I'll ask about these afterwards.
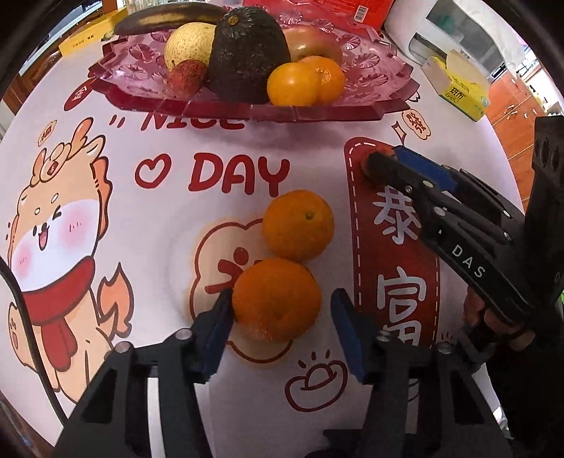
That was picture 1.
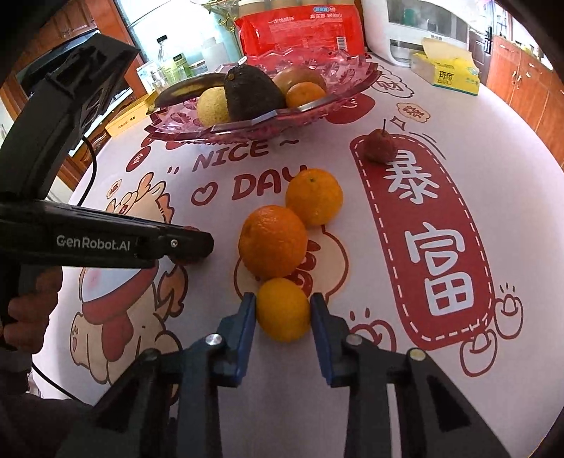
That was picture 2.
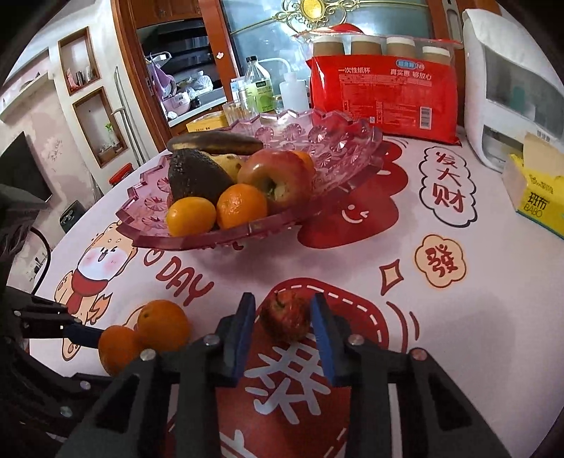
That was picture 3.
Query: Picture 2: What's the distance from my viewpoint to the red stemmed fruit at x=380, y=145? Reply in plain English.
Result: In camera coordinates, the red stemmed fruit at x=380, y=145 has a depth of 16.2 cm.
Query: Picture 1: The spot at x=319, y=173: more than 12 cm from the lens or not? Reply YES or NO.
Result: YES
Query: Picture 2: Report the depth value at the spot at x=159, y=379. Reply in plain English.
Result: From the lens, the spot at x=159, y=379 is about 5.7 cm away.
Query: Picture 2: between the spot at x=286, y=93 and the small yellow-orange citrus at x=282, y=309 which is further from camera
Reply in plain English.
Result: Out of the spot at x=286, y=93 and the small yellow-orange citrus at x=282, y=309, the one further from the camera is the spot at x=286, y=93.
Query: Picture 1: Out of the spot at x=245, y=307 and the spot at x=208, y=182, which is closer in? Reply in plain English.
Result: Checking the spot at x=245, y=307 against the spot at x=208, y=182, the one with less depth is the spot at x=245, y=307.
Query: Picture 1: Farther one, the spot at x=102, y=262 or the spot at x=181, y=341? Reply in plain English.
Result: Seen from the camera, of the spot at x=102, y=262 and the spot at x=181, y=341 the further one is the spot at x=102, y=262.
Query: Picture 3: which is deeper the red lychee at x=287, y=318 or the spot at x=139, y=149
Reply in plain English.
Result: Measured from the camera, the farther of the red lychee at x=287, y=318 and the spot at x=139, y=149 is the spot at x=139, y=149.
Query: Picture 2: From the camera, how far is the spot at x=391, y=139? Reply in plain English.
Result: The spot at x=391, y=139 has a depth from the camera of 15.8 cm.
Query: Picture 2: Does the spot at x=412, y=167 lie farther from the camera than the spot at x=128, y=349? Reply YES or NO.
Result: YES
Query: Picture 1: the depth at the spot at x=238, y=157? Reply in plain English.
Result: The camera is separated from the spot at x=238, y=157 by 14.9 cm.
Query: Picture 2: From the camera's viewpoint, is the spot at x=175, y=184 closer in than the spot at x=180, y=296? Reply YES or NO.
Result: NO
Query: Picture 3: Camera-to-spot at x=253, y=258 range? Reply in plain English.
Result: The depth of the spot at x=253, y=258 is 18.6 cm.
